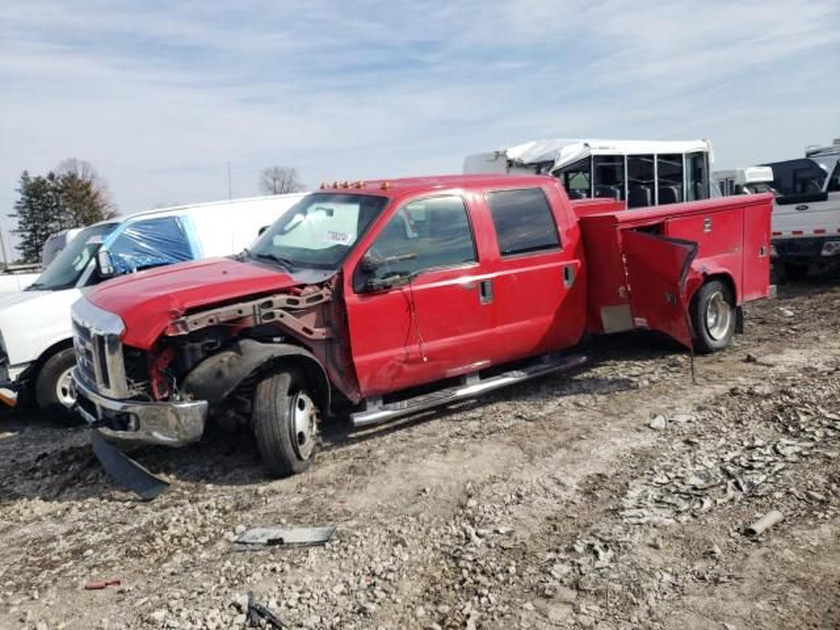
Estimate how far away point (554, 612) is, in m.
3.188
